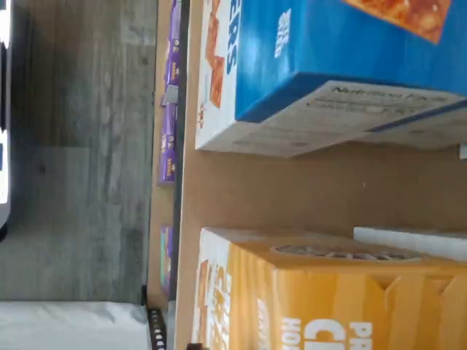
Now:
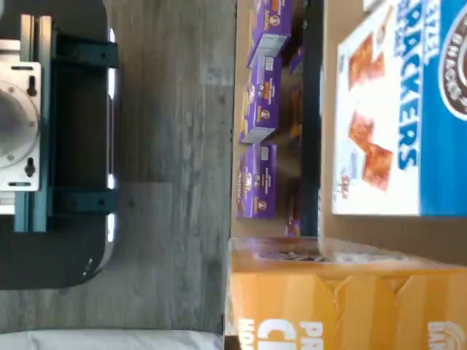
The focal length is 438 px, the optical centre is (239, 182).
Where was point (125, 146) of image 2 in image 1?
[36, 106]
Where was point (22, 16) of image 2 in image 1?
out of view
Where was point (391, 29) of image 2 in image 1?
out of view
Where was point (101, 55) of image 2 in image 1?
out of view
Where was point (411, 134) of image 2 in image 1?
[235, 29]
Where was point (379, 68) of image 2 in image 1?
out of view
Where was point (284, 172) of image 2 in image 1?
hidden
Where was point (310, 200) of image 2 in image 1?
[180, 138]
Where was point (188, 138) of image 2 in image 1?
[107, 100]
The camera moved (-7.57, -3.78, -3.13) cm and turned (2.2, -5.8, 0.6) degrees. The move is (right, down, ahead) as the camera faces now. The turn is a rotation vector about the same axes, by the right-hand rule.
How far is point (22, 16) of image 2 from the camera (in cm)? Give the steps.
Match in image 1: out of view, so can't triangulate
Depth ≈ 65.6 cm
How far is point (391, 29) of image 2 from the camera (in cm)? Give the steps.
Match in image 1: out of view, so can't triangulate
Depth ≈ 27.6 cm
